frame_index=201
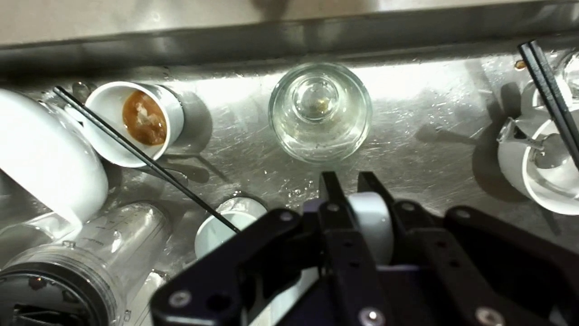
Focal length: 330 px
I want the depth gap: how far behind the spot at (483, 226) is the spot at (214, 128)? roughly 29.4 cm
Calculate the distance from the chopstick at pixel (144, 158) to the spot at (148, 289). roughly 18.8 cm
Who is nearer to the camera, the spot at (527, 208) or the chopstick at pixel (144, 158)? the chopstick at pixel (144, 158)
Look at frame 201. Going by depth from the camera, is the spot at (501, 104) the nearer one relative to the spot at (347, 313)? no
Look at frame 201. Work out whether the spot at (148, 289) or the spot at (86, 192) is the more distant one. the spot at (148, 289)
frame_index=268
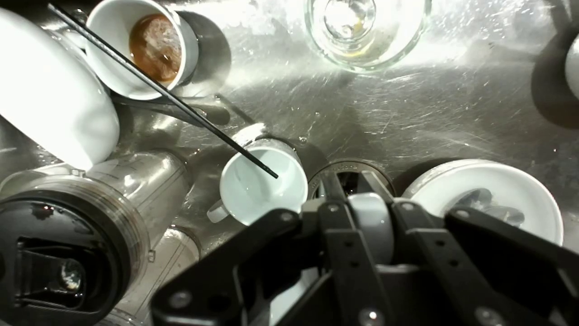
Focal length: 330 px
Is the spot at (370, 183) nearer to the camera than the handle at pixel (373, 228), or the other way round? the handle at pixel (373, 228)
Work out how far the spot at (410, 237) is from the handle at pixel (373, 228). roughly 2.3 cm
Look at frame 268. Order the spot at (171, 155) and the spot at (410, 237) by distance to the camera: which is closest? the spot at (410, 237)
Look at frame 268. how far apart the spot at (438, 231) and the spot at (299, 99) roughly 28.4 cm
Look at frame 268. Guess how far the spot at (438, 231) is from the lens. roughly 10.4 cm
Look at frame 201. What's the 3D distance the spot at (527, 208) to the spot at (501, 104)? roughly 13.8 cm
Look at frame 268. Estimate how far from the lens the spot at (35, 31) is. roughly 25.5 cm
